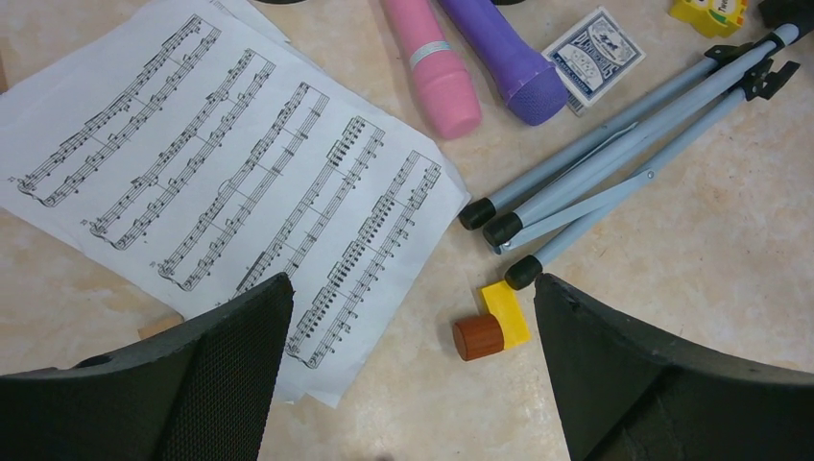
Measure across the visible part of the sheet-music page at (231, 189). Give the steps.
True span ≈ 31.2 cm
Edge pixels: (44, 70), (402, 299)
Apparent span = √((402 − 44)² + (299 − 70)²) = 425 px
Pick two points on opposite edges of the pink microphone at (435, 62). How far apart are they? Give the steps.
True span ≈ 3.7 cm
Edge pixels: (412, 72), (456, 55)
Apparent span = √((456 − 412)² + (72 − 55)²) = 47 px
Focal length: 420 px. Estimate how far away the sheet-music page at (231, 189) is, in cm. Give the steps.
Distance = focal length × true span ÷ apparent span = 420 × 31.2 ÷ 425 = 30.8 cm
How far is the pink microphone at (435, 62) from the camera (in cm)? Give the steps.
Distance = focal length × true span ÷ apparent span = 420 × 3.7 ÷ 47 = 33.1 cm
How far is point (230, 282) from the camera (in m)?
0.299
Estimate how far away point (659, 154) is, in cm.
35.9
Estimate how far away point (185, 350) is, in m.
0.081
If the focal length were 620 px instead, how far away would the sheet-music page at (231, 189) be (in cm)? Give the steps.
Distance = focal length × true span ÷ apparent span = 620 × 31.2 ÷ 425 = 45.5 cm
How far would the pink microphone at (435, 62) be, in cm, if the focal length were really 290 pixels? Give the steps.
Distance = focal length × true span ÷ apparent span = 290 × 3.7 ÷ 47 = 22.8 cm
